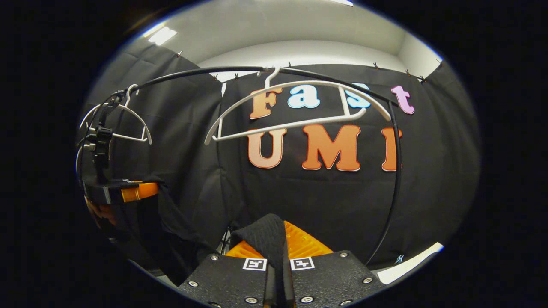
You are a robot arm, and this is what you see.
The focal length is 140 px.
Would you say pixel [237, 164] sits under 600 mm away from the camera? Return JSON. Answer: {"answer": false}
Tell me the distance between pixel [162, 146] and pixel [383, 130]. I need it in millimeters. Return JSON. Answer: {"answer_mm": 1448}
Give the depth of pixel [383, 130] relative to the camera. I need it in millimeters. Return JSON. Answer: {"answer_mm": 658}
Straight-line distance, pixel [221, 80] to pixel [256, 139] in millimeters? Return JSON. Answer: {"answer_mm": 942}
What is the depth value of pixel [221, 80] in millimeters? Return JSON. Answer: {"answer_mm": 1225}
